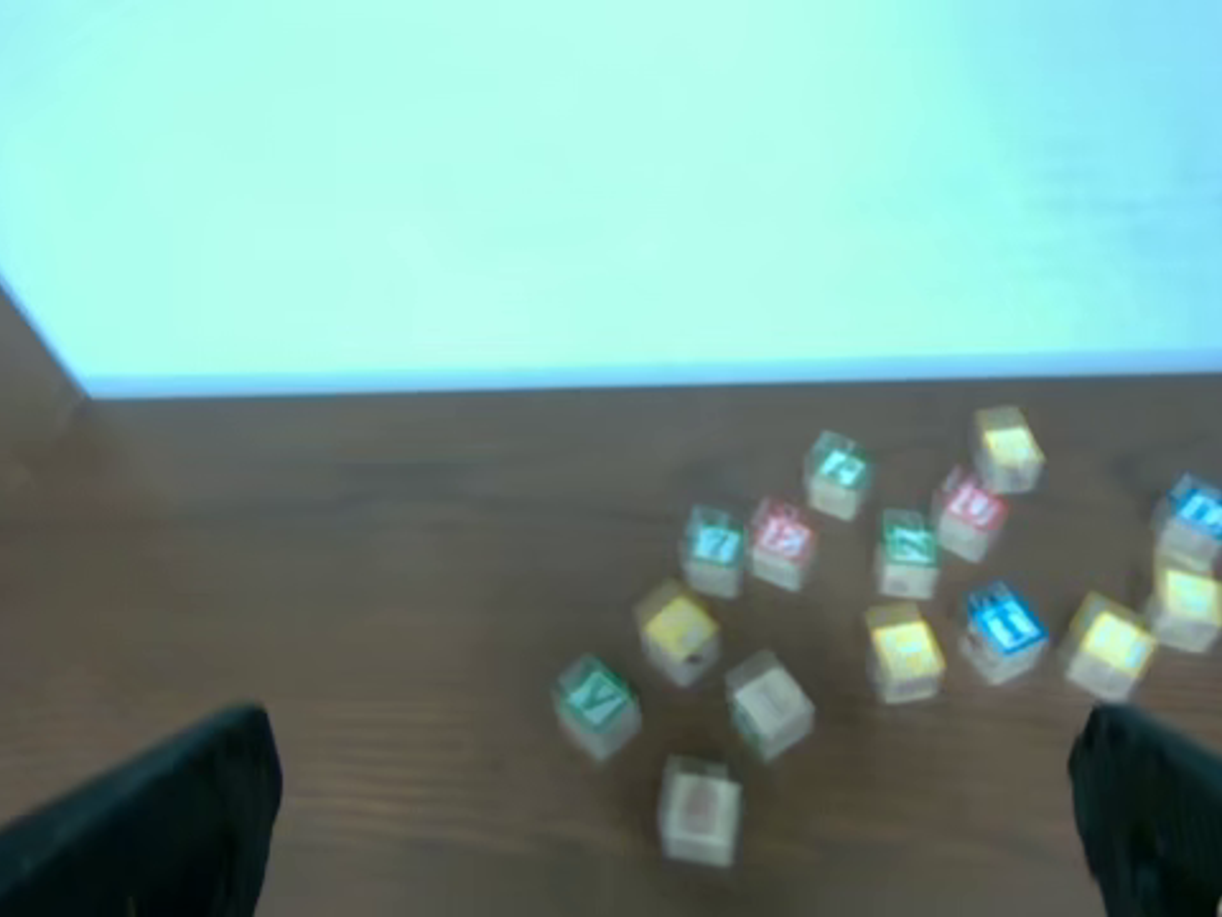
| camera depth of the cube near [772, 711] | 417mm |
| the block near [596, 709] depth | 425mm |
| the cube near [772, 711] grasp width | 38mm |
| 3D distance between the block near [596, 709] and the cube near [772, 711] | 90mm |
